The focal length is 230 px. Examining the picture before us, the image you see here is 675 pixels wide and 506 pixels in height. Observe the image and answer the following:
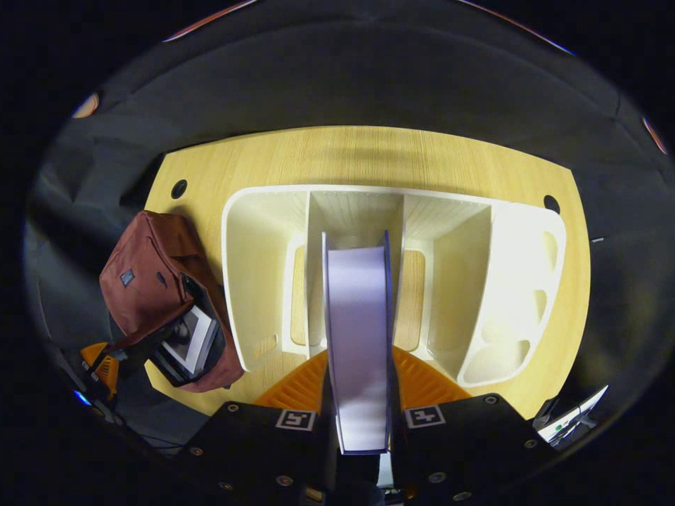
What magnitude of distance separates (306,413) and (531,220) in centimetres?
23.6

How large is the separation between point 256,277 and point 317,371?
0.194 metres

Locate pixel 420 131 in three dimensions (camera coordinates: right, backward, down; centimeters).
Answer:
(16.1, -37.5, -28.0)

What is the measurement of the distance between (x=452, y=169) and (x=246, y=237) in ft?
1.215

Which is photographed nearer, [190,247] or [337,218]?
[337,218]

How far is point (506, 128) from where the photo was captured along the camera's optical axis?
0.782 feet

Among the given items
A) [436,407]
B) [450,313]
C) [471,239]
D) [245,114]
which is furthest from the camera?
[245,114]

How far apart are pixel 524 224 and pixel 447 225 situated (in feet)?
0.315

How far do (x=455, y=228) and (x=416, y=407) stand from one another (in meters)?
0.228

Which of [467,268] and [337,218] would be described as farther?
[337,218]

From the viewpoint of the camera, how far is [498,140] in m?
0.315

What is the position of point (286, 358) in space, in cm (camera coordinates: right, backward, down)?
(-9.2, -35.1, 20.7)

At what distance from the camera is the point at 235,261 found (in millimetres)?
229

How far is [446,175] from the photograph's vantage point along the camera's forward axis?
35.8 cm

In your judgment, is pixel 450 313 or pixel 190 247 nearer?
pixel 450 313

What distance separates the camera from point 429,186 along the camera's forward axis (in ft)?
1.178

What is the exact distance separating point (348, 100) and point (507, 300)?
1.161 ft

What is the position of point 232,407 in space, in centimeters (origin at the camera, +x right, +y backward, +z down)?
(-4.6, -6.6, 7.2)

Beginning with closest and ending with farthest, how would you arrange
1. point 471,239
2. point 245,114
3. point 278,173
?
1. point 471,239
2. point 245,114
3. point 278,173

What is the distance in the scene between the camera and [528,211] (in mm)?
150

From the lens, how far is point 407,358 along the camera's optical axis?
0.120 m

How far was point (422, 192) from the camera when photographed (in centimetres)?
16.9

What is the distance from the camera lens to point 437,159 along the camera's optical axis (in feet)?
1.194
